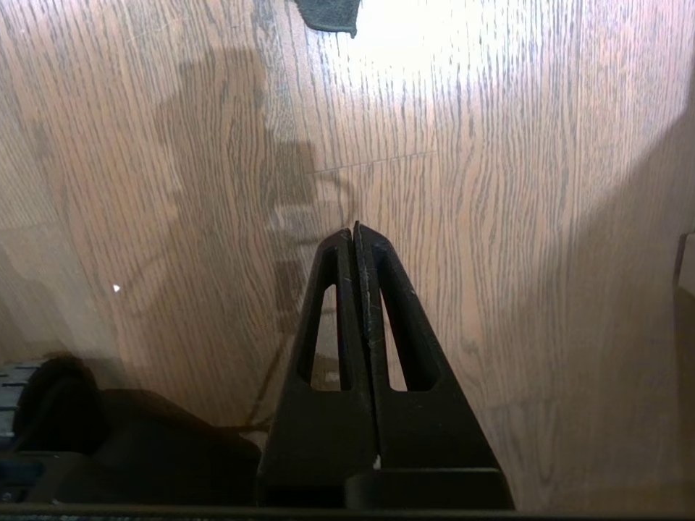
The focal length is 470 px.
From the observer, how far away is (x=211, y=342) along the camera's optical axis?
50.9 centimetres

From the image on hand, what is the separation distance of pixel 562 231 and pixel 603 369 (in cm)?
19.1

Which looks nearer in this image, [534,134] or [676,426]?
[534,134]

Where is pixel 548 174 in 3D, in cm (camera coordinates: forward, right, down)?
(46.3, 19.2, -8.4)

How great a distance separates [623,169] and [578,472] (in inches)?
15.82

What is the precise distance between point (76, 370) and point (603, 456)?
0.66 meters

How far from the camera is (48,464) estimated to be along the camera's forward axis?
33.9cm

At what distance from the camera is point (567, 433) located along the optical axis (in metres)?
0.60

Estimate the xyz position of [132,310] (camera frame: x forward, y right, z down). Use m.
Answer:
(0.488, -0.236, 0.053)

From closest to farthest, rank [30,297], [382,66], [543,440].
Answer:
[382,66]
[30,297]
[543,440]

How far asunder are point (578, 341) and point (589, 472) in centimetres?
21.3

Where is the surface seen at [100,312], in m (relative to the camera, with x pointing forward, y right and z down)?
(0.486, -0.271, 0.056)

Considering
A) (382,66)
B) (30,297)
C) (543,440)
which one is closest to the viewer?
(382,66)

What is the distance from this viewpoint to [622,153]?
45.9 cm

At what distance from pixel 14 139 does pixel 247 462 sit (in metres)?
0.42

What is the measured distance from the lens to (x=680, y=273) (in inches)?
19.77

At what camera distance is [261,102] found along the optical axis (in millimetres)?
415

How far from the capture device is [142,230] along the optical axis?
0.45 meters

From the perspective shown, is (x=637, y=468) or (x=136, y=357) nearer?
(x=136, y=357)

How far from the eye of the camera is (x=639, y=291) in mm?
521

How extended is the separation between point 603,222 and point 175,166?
430mm

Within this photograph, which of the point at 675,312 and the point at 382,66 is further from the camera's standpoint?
the point at 675,312

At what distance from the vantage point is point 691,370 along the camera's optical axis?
56.9cm
